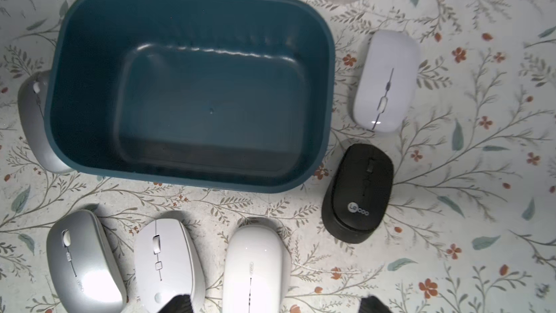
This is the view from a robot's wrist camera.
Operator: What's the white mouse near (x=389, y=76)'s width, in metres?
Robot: 0.057 m
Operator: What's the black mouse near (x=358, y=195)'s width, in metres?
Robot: 0.059 m
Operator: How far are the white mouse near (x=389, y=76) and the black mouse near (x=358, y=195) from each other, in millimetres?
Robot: 123 mm
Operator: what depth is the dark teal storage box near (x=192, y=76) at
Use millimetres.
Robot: 256 mm
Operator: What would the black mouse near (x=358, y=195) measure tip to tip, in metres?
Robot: 0.098 m
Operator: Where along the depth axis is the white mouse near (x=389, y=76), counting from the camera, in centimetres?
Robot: 23.8 cm
